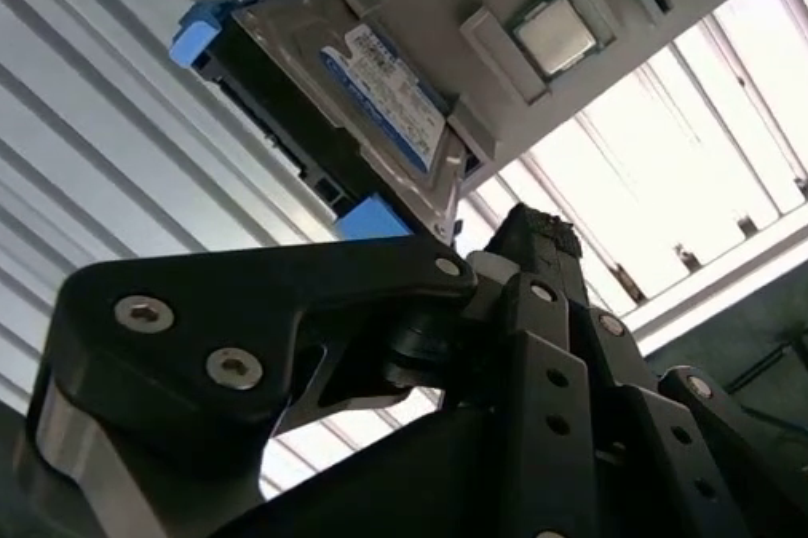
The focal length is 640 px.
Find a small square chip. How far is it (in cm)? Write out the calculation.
Location: (554, 34)
Opposite edges: (534, 7), (575, 62)
Size in pixels = √((575 - 534)² + (62 - 7)²) = 69 px
Real size ≈ 3.4 cm
Distance from the camera = focal length × real size / size in pixels = 640 × 3.4 / 69 = 31.5 cm
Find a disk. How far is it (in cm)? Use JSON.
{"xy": [363, 101], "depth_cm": 23.5}
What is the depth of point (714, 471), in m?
0.089
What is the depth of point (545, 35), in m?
0.320
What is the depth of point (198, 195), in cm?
38.4
